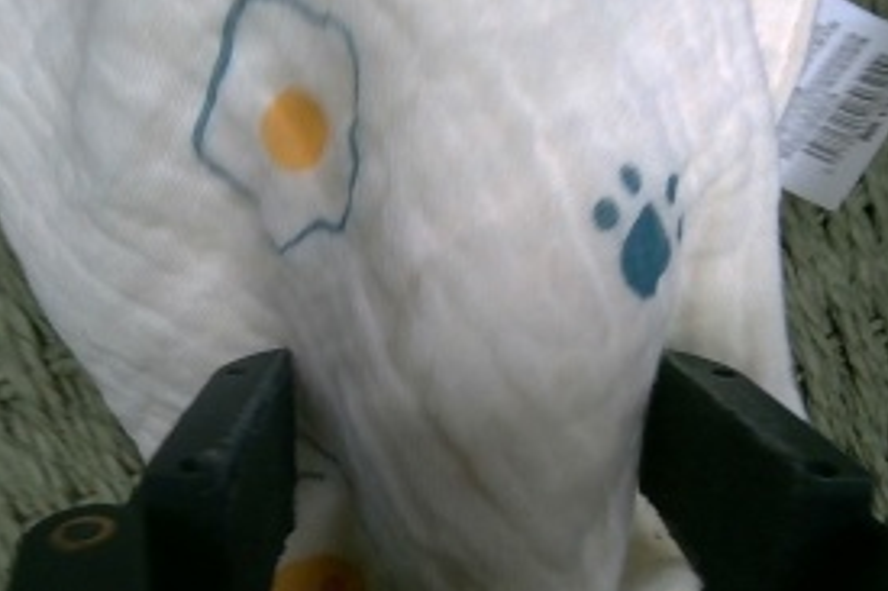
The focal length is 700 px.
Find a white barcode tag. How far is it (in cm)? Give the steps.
Location: (870, 59)
Endpoints: (821, 206), (881, 21)
Size in pixels = √((881 - 821)² + (206 - 21)²) = 194 px
True size ≈ 3.5 cm
Depth = focal length · true size / size in pixels = 700 · 3.5 / 194 = 12.6 cm
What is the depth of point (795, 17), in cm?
10.2
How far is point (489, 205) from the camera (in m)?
0.076
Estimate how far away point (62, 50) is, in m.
0.092
